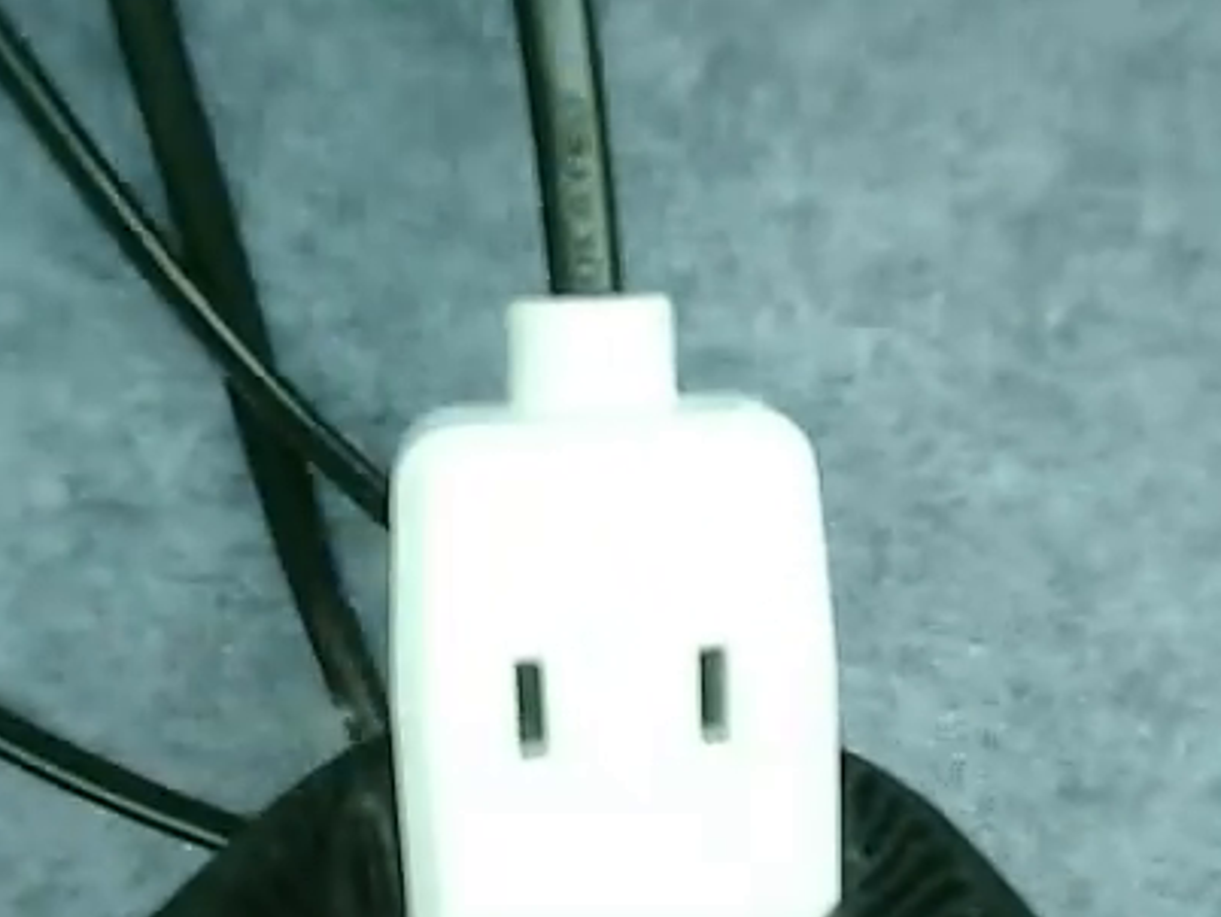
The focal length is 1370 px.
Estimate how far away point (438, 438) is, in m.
0.094
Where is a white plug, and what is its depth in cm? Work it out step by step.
Location: (615, 611)
Opposite edges: (394, 714), (838, 701)
Size in the image = √((838 - 394)² + (714 - 701)²) = 444 px
True size ≈ 3.2 cm
Depth = focal length × true size / size in the image = 1370 × 3.2 / 444 = 9.9 cm
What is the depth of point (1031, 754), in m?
0.156
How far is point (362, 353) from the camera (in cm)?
13.6
